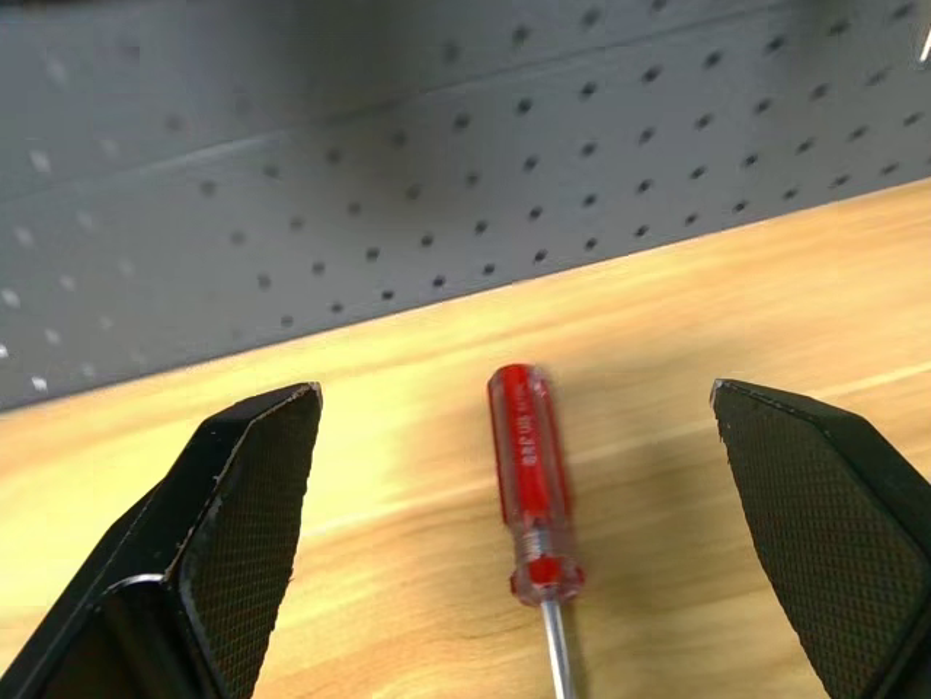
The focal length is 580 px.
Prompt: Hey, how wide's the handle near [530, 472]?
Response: Maybe 2.3cm.

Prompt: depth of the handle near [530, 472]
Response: I'd estimate 19.3cm.

